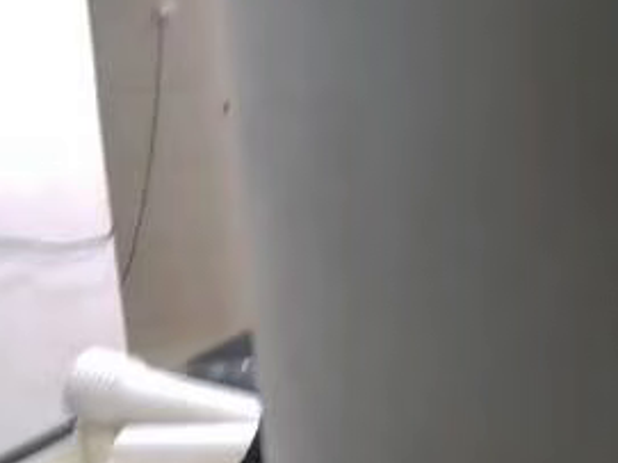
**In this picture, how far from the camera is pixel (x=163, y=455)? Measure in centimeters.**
Around 47.5 centimeters.

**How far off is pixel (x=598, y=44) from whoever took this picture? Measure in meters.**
Around 0.049 meters.

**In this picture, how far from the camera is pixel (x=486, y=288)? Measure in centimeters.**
Around 5.3 centimeters.

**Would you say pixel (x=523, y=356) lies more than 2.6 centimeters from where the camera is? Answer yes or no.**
Yes.

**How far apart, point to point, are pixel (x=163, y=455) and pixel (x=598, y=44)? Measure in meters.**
Around 0.453 meters.

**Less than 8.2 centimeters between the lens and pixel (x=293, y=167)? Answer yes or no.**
Yes.

